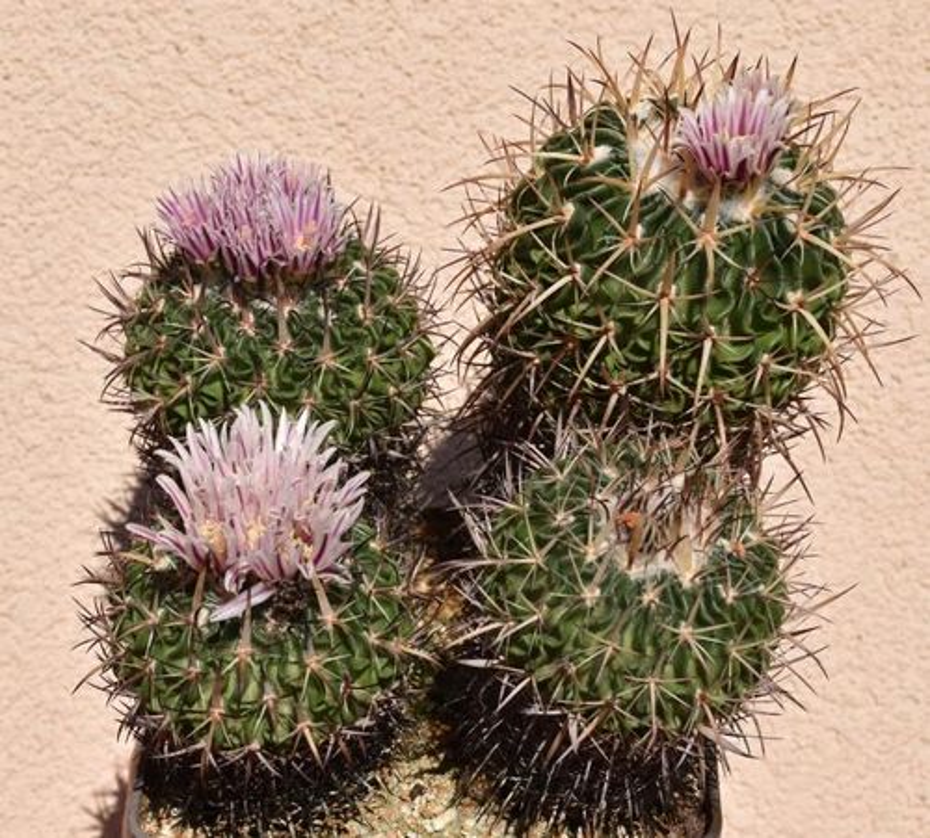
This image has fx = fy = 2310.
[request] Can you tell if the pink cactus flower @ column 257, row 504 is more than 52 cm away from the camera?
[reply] no
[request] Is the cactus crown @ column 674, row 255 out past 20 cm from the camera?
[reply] yes
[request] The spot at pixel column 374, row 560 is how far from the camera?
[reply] 41.7 cm
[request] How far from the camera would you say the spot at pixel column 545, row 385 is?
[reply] 43.6 cm
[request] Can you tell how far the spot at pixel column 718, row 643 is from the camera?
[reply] 39.6 cm
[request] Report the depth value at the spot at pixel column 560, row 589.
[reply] 40.0 cm
